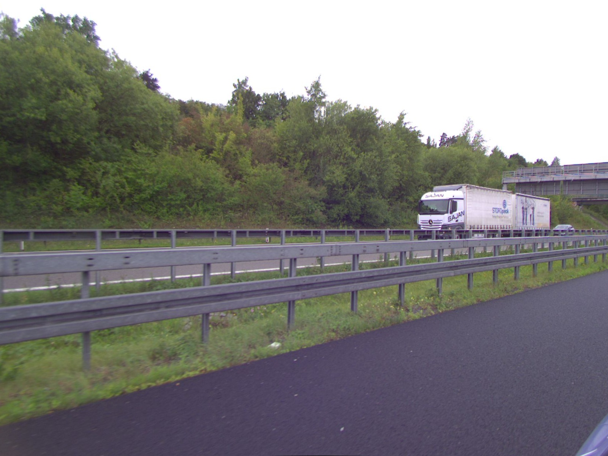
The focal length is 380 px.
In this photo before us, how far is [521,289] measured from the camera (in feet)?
29.3

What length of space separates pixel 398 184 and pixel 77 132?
33090mm

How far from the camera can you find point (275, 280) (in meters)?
8.79

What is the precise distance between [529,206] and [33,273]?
36.6 metres

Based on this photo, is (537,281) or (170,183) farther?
(170,183)

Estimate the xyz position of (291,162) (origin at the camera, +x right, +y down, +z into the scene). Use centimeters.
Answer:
(-126, -644, 3822)

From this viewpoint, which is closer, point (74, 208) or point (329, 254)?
point (329, 254)

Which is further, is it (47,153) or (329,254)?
(47,153)

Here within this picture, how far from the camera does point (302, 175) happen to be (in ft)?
125

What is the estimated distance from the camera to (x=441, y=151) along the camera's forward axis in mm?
50051

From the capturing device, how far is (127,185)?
23.5 m

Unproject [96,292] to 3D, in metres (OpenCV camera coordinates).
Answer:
(-3.68, 1.11, 6.90)

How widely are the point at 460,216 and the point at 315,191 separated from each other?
38.3ft

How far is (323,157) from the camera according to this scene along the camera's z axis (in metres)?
37.0

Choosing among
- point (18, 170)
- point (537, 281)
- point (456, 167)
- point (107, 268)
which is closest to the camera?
point (107, 268)

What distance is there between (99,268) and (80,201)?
21.7 metres

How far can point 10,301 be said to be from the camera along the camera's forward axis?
611 centimetres

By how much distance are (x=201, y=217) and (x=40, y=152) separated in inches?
433

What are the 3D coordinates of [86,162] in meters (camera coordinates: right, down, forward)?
(-13.14, -3.86, 23.45)

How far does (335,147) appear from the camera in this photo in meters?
35.3

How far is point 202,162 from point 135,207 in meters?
7.30

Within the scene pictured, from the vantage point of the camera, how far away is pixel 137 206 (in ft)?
81.8

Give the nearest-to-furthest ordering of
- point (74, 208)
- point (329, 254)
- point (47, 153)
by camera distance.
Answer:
point (329, 254) → point (74, 208) → point (47, 153)
